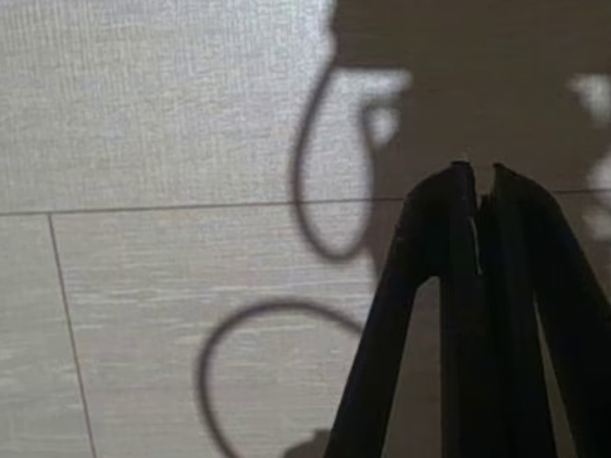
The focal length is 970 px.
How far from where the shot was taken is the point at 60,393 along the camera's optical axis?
0.506 m

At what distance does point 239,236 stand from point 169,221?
0.034 meters

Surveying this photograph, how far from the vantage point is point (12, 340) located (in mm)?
498

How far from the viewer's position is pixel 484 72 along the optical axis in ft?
1.405

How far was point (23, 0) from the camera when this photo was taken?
17.26 inches

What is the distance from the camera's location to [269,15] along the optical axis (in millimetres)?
429

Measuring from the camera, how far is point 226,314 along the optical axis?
481 mm

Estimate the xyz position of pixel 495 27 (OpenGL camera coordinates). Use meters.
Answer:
(0.084, 0.088, -0.421)

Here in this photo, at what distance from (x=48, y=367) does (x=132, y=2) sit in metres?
0.191

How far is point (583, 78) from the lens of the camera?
0.425 m

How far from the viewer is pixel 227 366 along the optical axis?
1.610 feet

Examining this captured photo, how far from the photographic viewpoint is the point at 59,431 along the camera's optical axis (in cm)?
51.5

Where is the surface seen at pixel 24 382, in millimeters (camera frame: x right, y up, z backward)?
(-141, -78, -506)

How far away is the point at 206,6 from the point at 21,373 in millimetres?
212

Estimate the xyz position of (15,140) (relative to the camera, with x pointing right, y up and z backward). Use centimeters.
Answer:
(-13.2, 4.1, -46.1)
